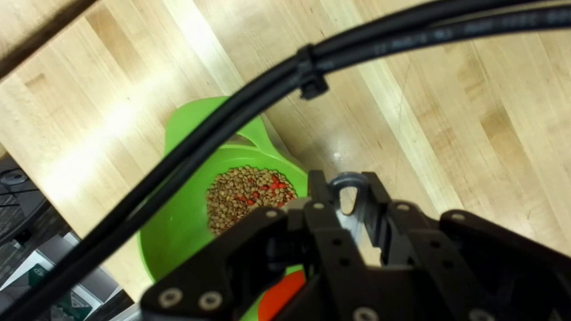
Query: What depth would a depth sensor at the camera report for the point at (450,269)?
Result: About 3.4 inches.
Query: From the camera, how far is the point at (473,224)?
Result: About 4.6 inches.
Query: So how far away from us is the point at (411,194) in this picture?
Result: About 14.3 inches.
Query: The point at (521,175) or the point at (124,296): which one is farther away from the camera?
Result: The point at (124,296).
Query: How far back from the lens is the point at (16,65)?
Result: About 14.8 inches.
Query: What distance is the point at (23,182) from the camera at?
Result: About 55.9 inches.
Query: Roughly how far is the point at (450,269) from the point at (521,175) in the actual scene?
Result: About 13.2 inches.
